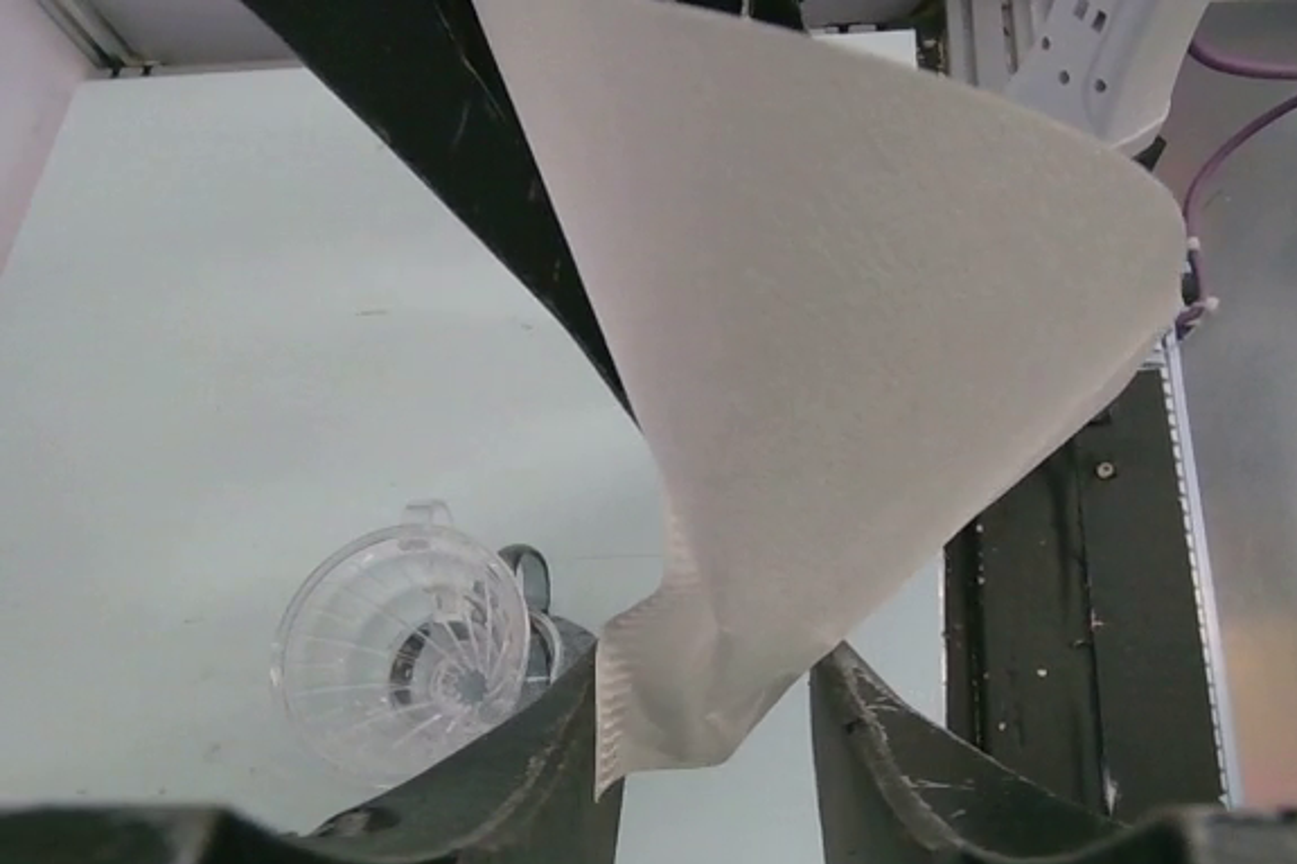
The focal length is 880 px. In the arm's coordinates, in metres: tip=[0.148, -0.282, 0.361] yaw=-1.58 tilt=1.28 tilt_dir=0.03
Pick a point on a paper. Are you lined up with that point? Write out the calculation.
Paper: at (869, 280)
Spot straight below the gripper: (718, 652)
Offset right in the picture ~ 0.025 m
Offset up in the picture ~ 0.020 m
Picture right, in the arm's axes = (cos(yaw), sin(yaw)) = (cos(-1.58), sin(-1.58)) = (-0.009, -1.000)
Picture up, in the arm's axes = (-sin(yaw), cos(yaw)) = (1.000, -0.009)
Move = offset right * picture right + offset up * picture up = 0.025 * (-0.009, -1.000) + 0.020 * (1.000, -0.009) = (0.020, -0.025) m
Goal = tip + move = (0.148, -0.282) + (0.020, -0.025) = (0.168, -0.307) m
Distance to move = sqrt(0.020**2 + (-0.025)**2) = 0.032 m
Lined up (within 0.02 m)? 0.032 >= 0.02, so no
